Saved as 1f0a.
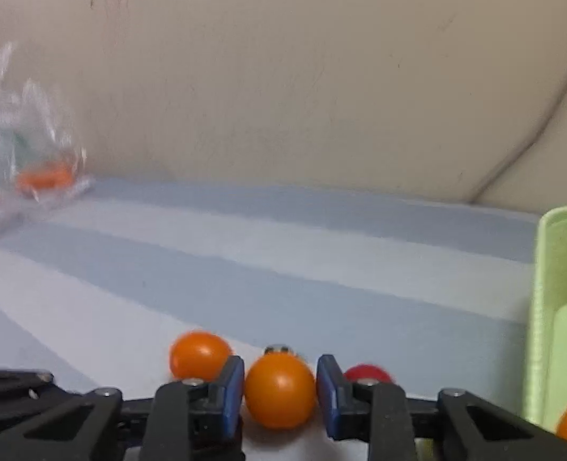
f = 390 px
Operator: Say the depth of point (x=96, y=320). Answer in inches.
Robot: approximately 10 inches
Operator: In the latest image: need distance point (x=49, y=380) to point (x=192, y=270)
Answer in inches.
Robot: approximately 6 inches
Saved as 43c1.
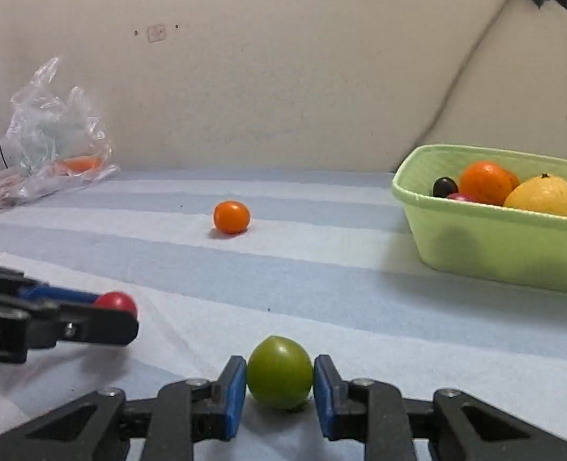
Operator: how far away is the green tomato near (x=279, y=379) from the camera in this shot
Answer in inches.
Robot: approximately 5 inches
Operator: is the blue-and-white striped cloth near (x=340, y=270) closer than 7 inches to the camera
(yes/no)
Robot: no
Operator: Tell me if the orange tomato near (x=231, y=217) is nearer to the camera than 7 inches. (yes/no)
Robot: no
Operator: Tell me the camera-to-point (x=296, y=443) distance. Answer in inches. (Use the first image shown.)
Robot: approximately 6 inches
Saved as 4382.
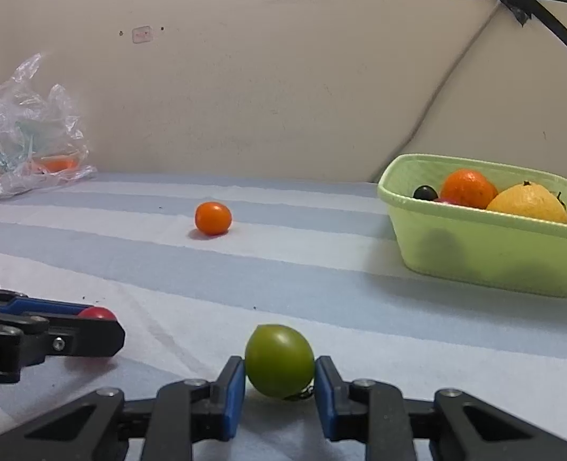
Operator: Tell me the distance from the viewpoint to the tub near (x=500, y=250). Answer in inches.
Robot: approximately 9 inches
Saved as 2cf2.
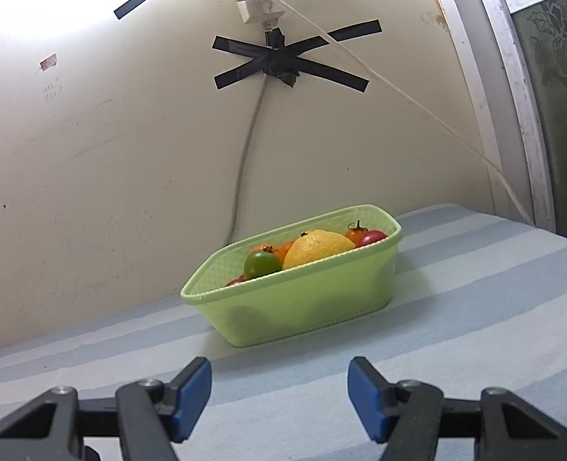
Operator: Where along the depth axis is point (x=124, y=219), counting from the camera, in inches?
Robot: approximately 21 inches
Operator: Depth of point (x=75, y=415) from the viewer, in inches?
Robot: approximately 3 inches
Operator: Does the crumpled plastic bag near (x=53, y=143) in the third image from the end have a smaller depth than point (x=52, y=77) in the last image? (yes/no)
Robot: no
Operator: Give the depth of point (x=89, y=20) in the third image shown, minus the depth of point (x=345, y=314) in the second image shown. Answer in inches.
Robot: 12 inches
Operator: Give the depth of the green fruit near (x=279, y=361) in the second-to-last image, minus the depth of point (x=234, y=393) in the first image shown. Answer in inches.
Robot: 1 inch
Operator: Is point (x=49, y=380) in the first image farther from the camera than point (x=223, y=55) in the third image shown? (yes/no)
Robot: no
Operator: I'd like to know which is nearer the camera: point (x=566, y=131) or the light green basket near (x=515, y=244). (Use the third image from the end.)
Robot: the light green basket near (x=515, y=244)
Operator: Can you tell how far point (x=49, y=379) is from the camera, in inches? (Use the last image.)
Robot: approximately 14 inches
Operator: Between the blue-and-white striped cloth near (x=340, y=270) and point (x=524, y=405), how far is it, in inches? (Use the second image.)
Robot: approximately 6 inches
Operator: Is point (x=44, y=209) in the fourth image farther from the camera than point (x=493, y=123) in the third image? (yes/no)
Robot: yes
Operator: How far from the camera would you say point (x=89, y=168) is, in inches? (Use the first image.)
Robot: approximately 20 inches
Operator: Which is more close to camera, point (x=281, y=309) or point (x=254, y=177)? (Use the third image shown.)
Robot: point (x=281, y=309)
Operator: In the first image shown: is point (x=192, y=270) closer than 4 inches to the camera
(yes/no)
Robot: no
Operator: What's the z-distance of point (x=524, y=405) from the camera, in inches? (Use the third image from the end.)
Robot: approximately 6 inches
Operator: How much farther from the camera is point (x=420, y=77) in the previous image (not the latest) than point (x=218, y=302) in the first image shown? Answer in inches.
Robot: 8 inches
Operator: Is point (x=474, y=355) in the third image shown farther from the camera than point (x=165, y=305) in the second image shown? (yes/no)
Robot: no
